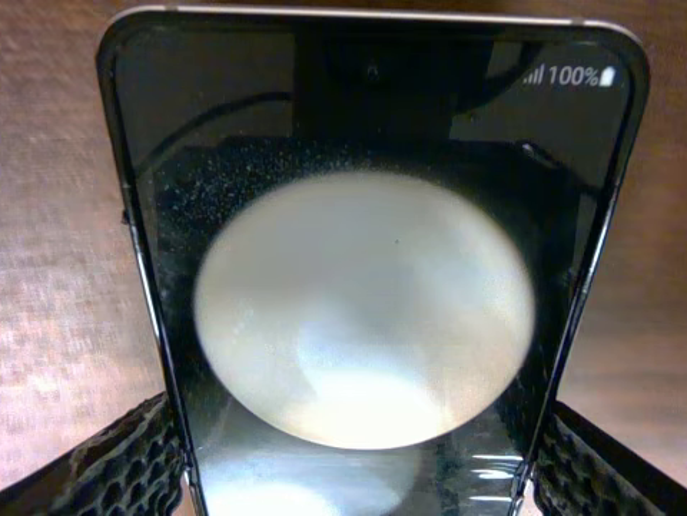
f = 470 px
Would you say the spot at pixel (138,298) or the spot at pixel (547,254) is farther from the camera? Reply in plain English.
The spot at pixel (138,298) is farther.
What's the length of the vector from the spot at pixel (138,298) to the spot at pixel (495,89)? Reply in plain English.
My estimate is 8cm.
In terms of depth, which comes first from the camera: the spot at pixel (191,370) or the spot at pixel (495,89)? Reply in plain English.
Pretty sure it's the spot at pixel (495,89).
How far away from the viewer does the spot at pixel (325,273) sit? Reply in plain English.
Roughly 8cm.
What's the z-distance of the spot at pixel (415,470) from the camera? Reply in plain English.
10cm.
